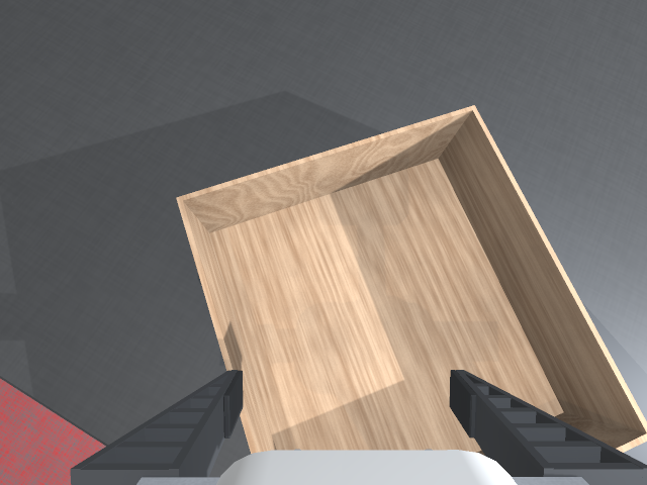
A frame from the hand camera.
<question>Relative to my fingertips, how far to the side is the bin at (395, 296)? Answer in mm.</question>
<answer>40 millimeters right</answer>
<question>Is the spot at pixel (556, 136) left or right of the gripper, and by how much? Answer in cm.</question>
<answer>18.2 centimeters right</answer>
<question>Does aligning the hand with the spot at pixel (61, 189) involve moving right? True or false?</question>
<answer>false</answer>
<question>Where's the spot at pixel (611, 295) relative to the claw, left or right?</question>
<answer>right</answer>
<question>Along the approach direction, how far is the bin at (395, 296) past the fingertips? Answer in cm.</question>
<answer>9.2 centimeters</answer>
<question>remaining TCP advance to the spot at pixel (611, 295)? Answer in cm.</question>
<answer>10.4 centimeters</answer>
